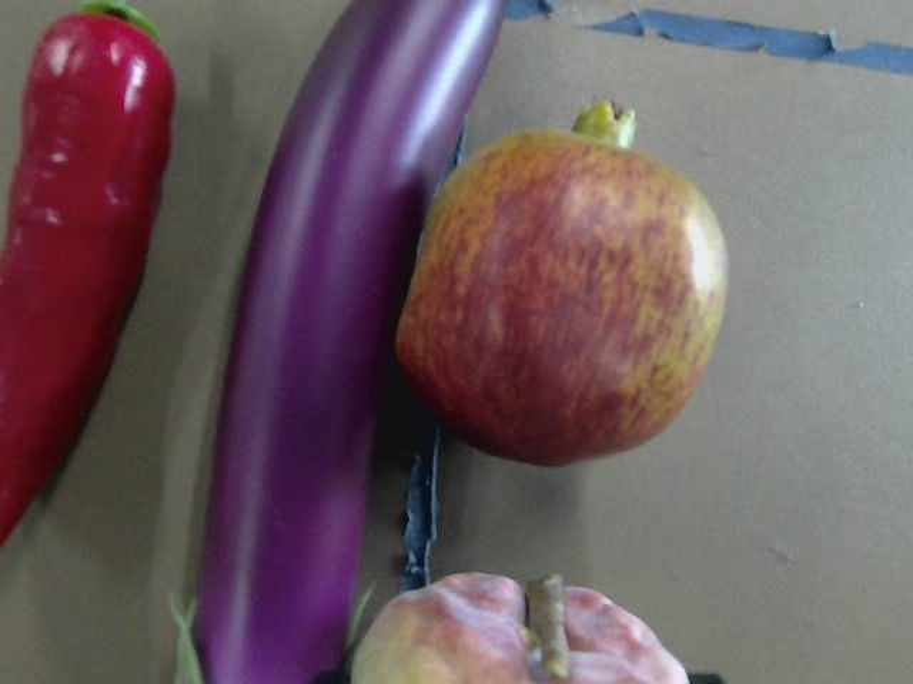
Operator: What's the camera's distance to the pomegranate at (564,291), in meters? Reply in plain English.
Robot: The pomegranate at (564,291) has a depth from the camera of 0.123 meters.
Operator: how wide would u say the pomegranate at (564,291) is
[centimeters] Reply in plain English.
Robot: The real-world width of the pomegranate at (564,291) is close to 7.3 centimeters.
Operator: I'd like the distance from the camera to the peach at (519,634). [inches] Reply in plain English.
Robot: The distance from the camera to the peach at (519,634) is 5.0 inches.
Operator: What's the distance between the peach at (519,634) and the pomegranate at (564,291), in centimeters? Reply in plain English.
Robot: The Euclidean distance from the peach at (519,634) to the pomegranate at (564,291) measures 6.7 centimeters.
